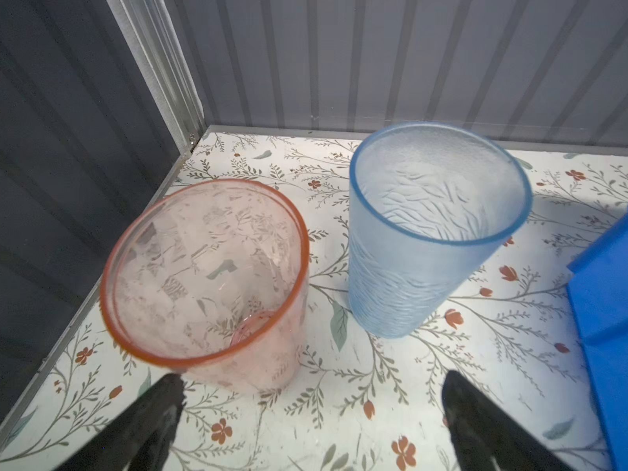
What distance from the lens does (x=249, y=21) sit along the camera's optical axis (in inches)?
13.15

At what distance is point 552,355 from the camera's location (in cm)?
21.0

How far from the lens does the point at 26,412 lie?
0.654 feet

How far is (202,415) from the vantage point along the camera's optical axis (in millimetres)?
195

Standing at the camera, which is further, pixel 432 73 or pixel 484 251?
pixel 432 73

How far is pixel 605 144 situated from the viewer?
379mm

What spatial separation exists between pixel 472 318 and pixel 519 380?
4.9 cm

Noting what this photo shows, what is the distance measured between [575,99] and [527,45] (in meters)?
0.10

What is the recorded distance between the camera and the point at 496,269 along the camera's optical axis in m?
0.26

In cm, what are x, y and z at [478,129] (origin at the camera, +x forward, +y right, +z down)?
(39.4, 24.1, -14.6)

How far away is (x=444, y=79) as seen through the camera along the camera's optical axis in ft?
1.15

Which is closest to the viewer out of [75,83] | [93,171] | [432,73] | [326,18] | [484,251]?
[484,251]

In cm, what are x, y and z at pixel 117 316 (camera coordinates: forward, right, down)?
(9.7, -7.3, 2.8)

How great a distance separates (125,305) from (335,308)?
16.8 cm

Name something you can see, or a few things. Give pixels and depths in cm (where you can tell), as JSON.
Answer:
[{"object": "frosted blue tumbler", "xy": [421, 244], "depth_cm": 10.9}, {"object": "translucent pink plastic tumbler", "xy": [205, 277]}]

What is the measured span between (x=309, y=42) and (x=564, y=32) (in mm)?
287

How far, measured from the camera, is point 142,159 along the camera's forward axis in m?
0.36

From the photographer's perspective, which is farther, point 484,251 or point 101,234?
point 101,234
